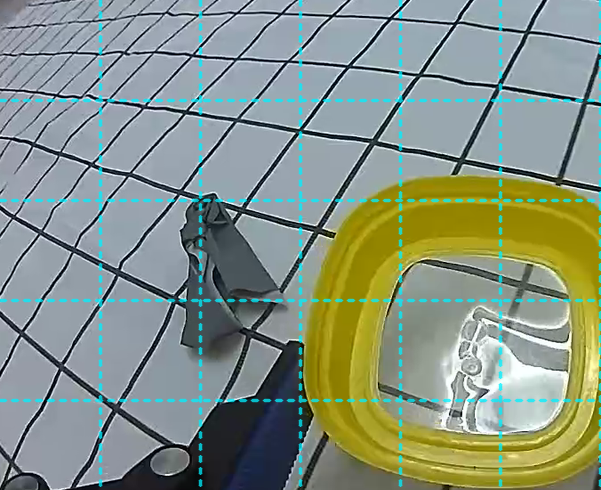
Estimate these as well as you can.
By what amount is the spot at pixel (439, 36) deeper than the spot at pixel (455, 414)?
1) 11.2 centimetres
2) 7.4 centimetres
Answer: 1)
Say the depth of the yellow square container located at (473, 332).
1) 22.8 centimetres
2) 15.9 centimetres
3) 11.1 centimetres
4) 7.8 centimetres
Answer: 2)
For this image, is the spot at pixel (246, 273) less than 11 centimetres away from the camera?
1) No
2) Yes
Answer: 1)
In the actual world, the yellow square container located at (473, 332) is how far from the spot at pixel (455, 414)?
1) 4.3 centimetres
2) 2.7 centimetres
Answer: 2)
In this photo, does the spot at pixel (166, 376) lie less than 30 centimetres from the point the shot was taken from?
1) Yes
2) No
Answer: 1)
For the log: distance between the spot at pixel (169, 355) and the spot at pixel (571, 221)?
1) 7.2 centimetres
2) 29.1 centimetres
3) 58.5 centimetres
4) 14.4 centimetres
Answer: 4)
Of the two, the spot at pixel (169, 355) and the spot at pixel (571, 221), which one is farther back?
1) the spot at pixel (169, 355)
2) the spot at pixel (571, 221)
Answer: 1)
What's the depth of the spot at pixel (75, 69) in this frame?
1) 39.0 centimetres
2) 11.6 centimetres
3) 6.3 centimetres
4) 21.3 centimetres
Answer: 1)
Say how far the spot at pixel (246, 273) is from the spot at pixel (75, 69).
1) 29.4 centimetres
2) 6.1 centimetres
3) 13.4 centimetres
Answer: 1)
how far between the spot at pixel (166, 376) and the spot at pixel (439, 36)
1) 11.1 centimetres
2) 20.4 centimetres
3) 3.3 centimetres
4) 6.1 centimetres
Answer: 2)
